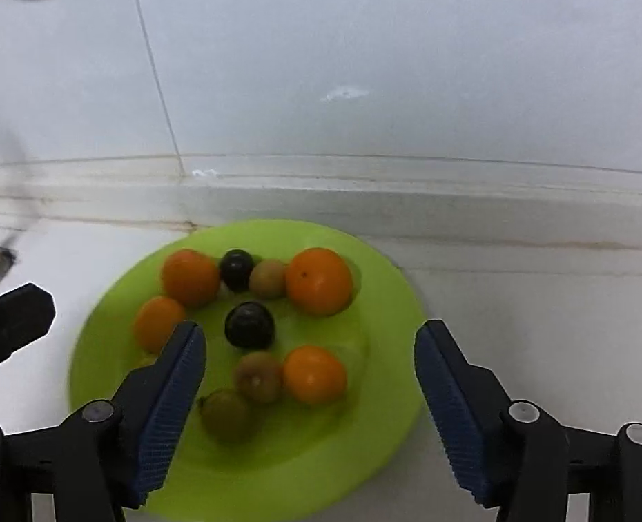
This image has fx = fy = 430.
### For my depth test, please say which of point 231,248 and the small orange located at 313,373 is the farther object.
point 231,248

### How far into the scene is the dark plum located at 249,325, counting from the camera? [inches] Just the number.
9.5

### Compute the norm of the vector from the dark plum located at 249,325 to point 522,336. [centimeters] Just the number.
16.8

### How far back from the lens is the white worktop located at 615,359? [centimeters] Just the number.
21.8

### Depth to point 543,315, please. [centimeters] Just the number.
25.2

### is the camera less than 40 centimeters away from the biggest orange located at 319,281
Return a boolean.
true

